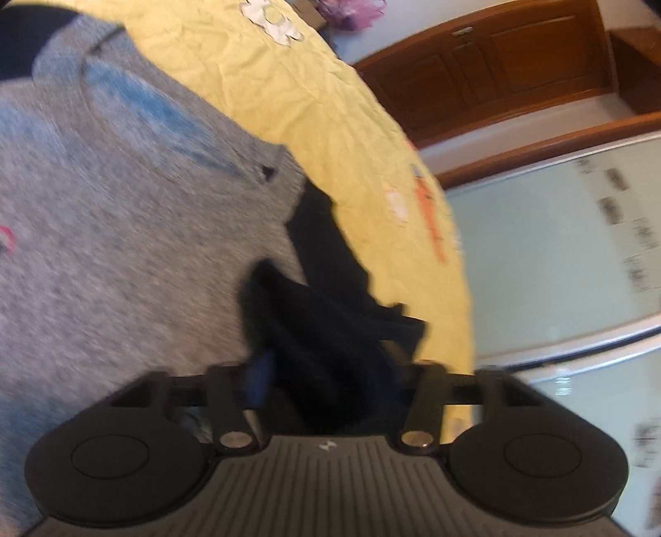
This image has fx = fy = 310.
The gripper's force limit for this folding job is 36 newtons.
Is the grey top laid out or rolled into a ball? Laid out
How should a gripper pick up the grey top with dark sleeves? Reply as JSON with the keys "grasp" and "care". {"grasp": "pinch a fold of the fabric", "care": "lift slowly so it does not snag or drag the cover below"}
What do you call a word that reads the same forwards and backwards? A palindrome
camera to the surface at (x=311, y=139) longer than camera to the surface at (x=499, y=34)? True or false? False
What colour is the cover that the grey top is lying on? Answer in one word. Yellow
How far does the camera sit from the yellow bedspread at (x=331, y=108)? Around 11.9 inches
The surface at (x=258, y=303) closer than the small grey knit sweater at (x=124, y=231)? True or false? False
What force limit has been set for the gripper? The gripper's force limit is 36 newtons.
